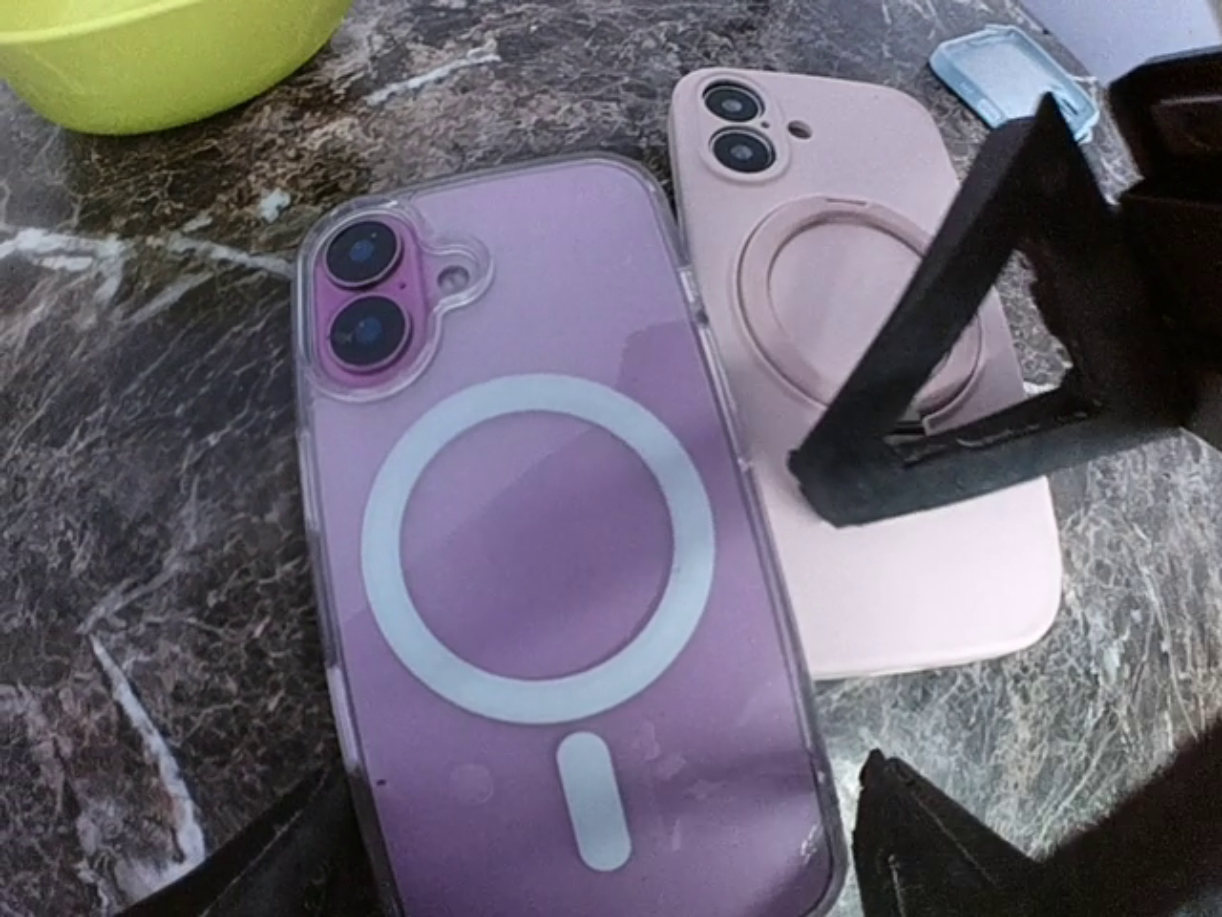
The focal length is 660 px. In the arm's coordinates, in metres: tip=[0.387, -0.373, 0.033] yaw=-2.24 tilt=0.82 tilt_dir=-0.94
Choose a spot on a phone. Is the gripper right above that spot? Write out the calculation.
Phone: at (569, 686)
Spot straight below the gripper: (611, 808)
Error right in the image ≈ -0.007 m
Error up in the image ≈ 0.020 m
Image right, in the arm's axes = (cos(yaw), sin(yaw)) = (cos(-2.24), sin(-2.24)) = (-0.620, -0.784)
Image up, in the arm's axes = (-sin(yaw), cos(yaw)) = (0.784, -0.620)
Move = error right * image right + error up * image up = -0.007 * (-0.620, -0.784) + 0.020 * (0.784, -0.620) = (0.020, -0.007) m
New position = tip + move = (0.387, -0.373) + (0.020, -0.007) = (0.407, -0.380) m
Length of the move = sqrt(0.020^2 + (-0.007)^2) = 0.021 m
Lined up (within 0.02 m)? 0.021 >= 0.02, so no
